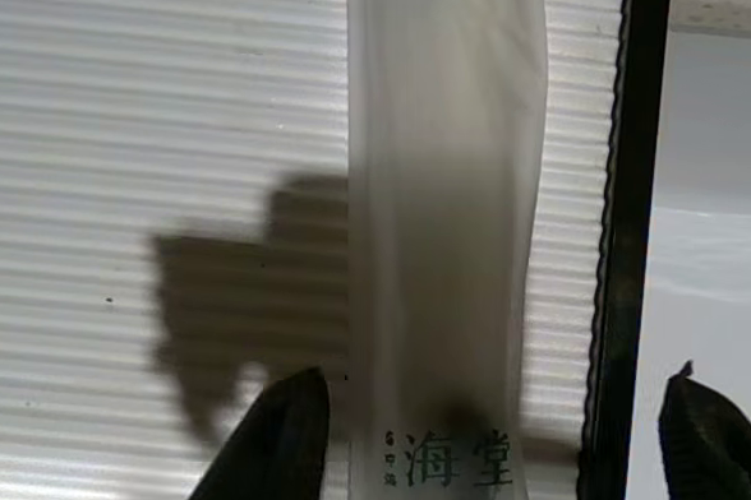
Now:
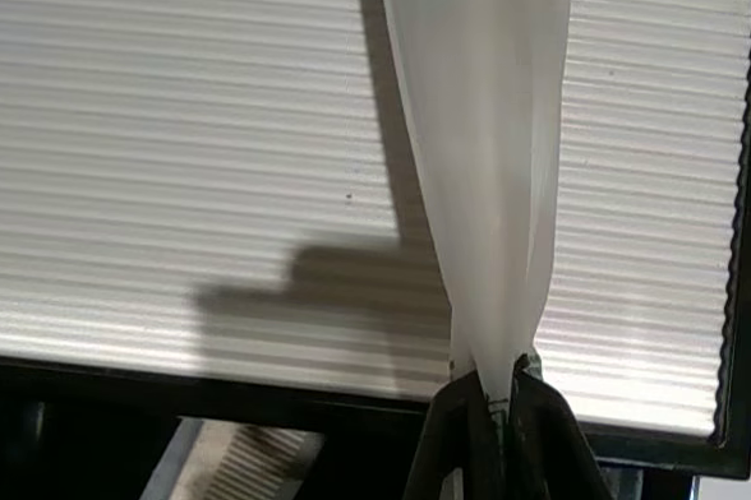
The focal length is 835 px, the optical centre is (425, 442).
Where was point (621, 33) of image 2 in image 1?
[457, 90]
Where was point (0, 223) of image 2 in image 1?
out of view
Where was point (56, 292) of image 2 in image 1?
out of view
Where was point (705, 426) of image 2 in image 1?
out of view
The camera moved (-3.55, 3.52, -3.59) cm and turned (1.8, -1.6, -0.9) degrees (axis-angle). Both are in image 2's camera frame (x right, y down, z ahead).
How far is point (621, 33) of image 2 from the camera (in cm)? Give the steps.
Same point in image 1: (457, 90)
Lens distortion: small
With the camera's turn undone = (457, 90) rotated by (-1.8, 1.6, 0.9) degrees = (485, 121)
Disparity in x = 485 - 621 = -136 px
Pixels from centre = 485 - 425 = 60 px
Depth = (focal length · move right - pixels from centre · move ahead) / disparity = (835 · (-3.55) - 60 · (-3.59)) / (-136) = (-2964.25 - (-215.4)) / (-136) = -2748.85 / (-136) = 20.2 cm
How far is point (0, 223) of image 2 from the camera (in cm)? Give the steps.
Same point in image 1: out of view, so can't triangulate
Estimated depth ≈ 19.9 cm
